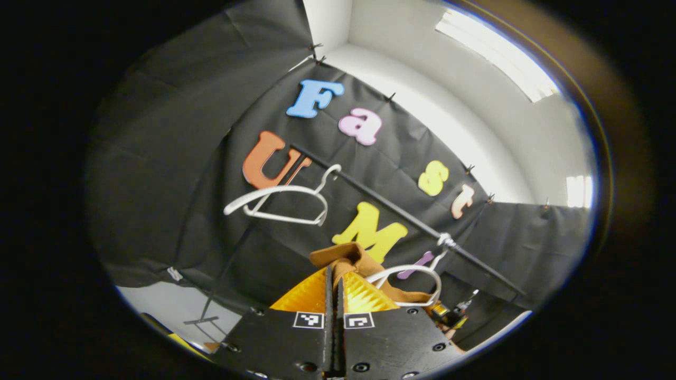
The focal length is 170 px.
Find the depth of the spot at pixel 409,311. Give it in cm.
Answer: Around 6.0 centimetres
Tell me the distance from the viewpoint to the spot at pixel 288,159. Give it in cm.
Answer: Around 77.6 centimetres
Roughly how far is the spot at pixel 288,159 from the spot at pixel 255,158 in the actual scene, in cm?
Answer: Around 16.7 centimetres
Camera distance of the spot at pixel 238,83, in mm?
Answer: Around 517 millimetres
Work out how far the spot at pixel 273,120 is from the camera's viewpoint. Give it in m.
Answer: Around 0.749 metres
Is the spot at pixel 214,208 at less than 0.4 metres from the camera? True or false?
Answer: False
